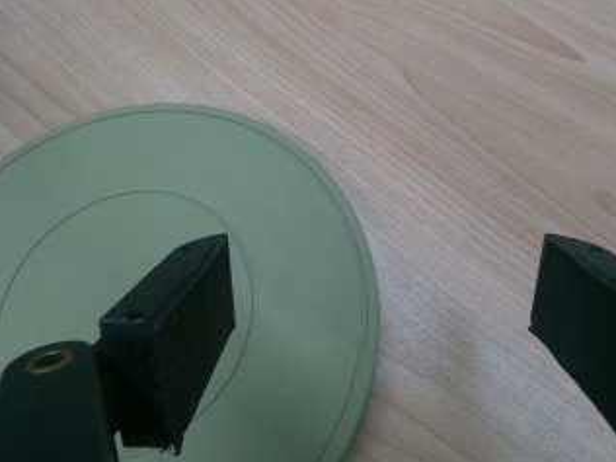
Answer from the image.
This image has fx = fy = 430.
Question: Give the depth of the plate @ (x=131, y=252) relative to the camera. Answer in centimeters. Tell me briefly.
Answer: The plate @ (x=131, y=252) sits 15.1 centimeters from the camera.

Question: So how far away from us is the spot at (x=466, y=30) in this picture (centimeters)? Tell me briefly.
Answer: Measured from the camera, the spot at (x=466, y=30) is 18.0 centimeters away.

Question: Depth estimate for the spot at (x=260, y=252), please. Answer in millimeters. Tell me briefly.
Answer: The depth of the spot at (x=260, y=252) is 148 millimeters.

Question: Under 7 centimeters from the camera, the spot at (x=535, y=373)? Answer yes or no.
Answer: No.

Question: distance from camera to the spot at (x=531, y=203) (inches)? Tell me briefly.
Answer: Along the camera's viewing axis, the spot at (x=531, y=203) is 5.9 inches out.

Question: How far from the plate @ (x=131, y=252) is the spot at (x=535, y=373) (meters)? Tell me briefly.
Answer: As the crow flies, the spot at (x=535, y=373) to the plate @ (x=131, y=252) is 0.141 meters.

